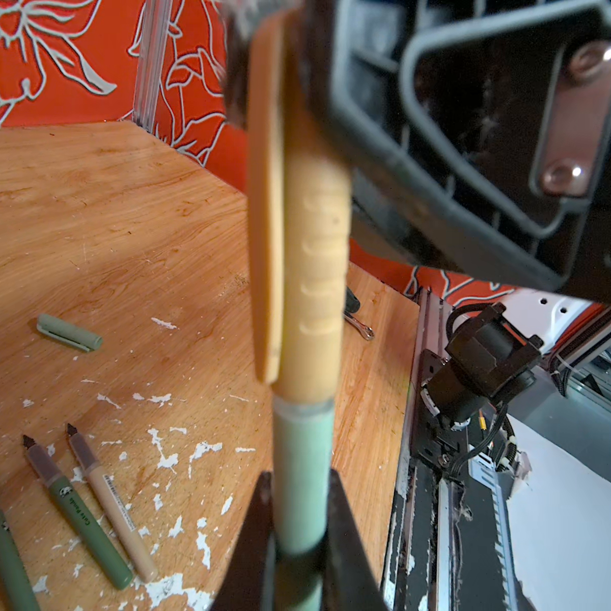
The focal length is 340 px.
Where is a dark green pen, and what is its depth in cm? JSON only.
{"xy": [77, 514], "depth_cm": 23.0}
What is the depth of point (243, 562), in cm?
6.6
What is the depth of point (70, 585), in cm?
21.0
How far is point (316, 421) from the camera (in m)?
0.061
